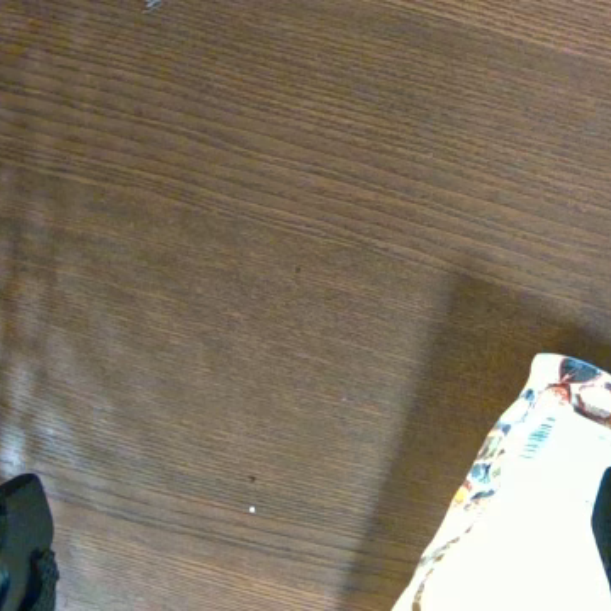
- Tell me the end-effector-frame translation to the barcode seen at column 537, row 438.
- 9.5 centimetres to the right, then 8.9 centimetres down, then 12.4 centimetres forward
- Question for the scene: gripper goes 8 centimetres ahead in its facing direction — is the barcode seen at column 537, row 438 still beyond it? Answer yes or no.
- yes
